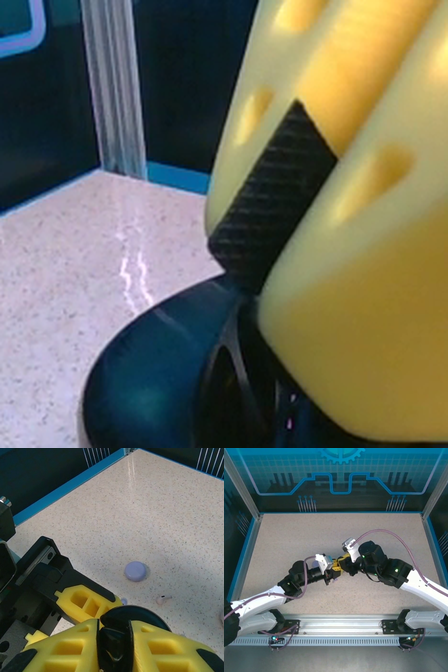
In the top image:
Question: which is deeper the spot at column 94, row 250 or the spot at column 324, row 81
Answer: the spot at column 94, row 250

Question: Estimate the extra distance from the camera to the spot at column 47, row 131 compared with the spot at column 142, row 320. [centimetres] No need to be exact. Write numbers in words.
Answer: seventy-six centimetres

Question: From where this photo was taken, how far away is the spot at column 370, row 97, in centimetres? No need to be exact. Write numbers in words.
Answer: seven centimetres

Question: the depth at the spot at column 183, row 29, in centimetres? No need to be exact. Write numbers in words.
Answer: eighty-two centimetres

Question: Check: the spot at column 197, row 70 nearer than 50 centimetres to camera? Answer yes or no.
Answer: no

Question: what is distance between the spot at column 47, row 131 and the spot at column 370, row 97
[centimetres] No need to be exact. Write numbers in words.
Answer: eighty centimetres

